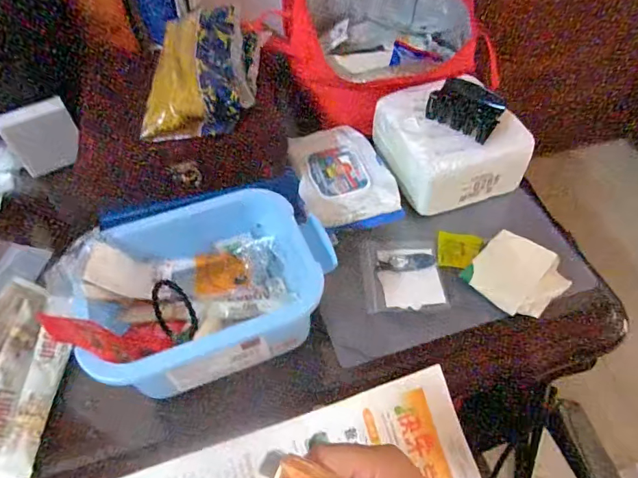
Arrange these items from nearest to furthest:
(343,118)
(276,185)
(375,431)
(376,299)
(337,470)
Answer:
1. (337,470)
2. (375,431)
3. (376,299)
4. (276,185)
5. (343,118)

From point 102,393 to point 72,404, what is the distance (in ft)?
0.086

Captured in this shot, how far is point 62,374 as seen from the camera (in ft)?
1.349

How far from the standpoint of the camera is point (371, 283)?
1.494 feet

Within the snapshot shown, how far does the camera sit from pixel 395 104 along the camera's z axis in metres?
0.545

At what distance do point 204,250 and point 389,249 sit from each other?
0.199 meters

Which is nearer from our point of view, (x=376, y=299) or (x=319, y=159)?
(x=376, y=299)

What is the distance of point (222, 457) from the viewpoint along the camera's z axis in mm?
391

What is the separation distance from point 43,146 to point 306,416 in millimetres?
474

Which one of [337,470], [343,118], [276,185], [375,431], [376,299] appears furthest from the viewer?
[343,118]

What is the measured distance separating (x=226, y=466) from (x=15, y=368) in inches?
8.49

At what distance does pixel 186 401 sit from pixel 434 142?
1.242ft

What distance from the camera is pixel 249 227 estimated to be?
448mm

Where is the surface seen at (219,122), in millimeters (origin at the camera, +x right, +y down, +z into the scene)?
(-105, -123, 470)

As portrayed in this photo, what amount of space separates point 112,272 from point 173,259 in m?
0.056

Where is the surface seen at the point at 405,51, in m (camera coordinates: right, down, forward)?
(0.117, -0.253, 0.591)

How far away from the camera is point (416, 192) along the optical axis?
0.494m

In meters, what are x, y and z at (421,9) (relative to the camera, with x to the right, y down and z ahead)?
(0.158, -0.349, 0.670)

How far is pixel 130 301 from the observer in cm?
40.4

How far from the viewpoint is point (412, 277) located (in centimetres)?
46.6

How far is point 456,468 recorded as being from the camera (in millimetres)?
401

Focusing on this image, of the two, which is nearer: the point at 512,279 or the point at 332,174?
the point at 512,279
